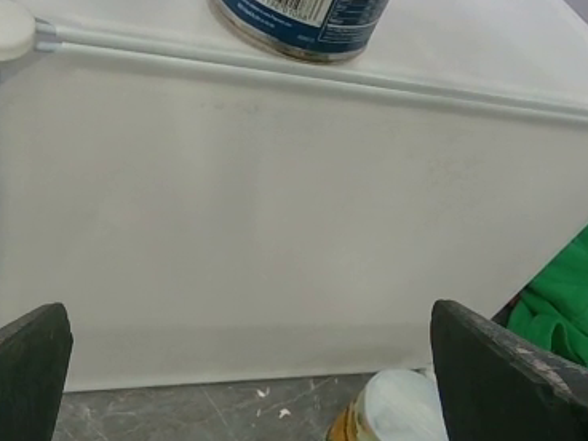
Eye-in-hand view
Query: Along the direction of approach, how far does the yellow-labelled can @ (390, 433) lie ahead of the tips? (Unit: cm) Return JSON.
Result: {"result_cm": 9.2}
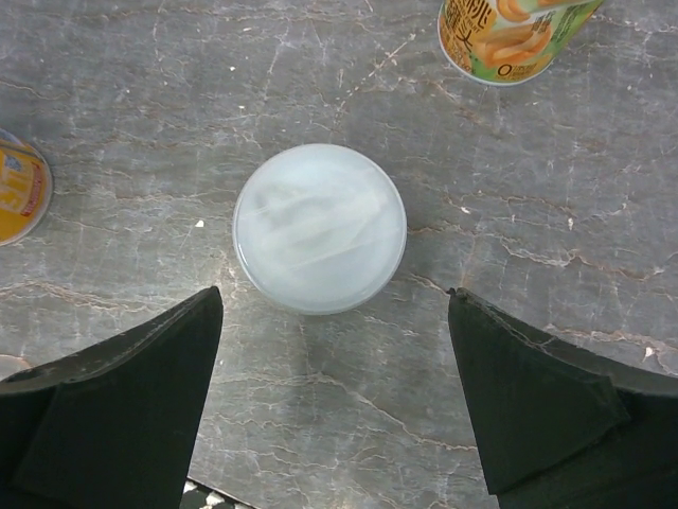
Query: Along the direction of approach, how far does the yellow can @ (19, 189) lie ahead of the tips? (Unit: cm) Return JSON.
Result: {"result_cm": 7.8}
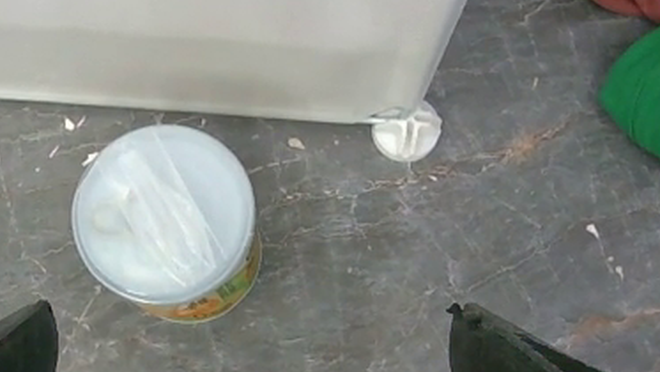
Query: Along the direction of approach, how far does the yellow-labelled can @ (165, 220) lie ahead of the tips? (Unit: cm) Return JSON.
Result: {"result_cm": 10.3}
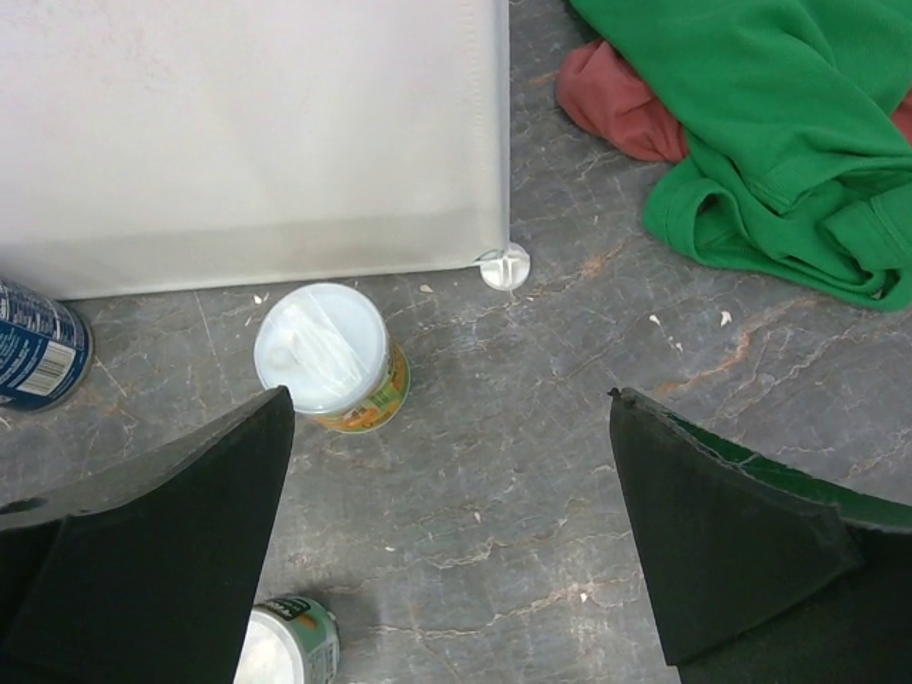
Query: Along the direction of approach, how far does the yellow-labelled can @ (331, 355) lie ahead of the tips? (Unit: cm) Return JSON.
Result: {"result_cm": 10.4}
